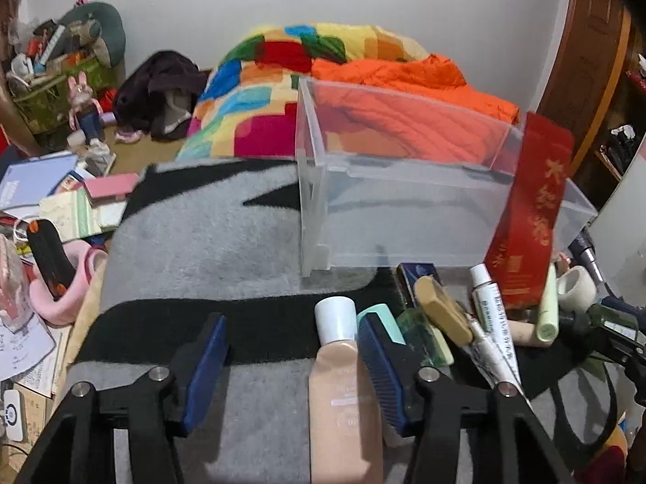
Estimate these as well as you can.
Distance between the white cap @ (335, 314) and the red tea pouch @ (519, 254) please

11.5cm

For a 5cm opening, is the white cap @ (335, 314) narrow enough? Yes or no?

Yes

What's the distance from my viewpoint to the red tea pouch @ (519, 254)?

12.6cm

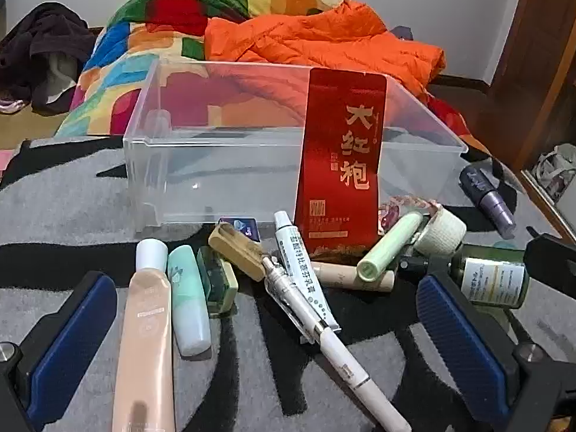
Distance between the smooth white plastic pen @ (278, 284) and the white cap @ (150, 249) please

8.2cm

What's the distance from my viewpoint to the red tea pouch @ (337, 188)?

23.1cm

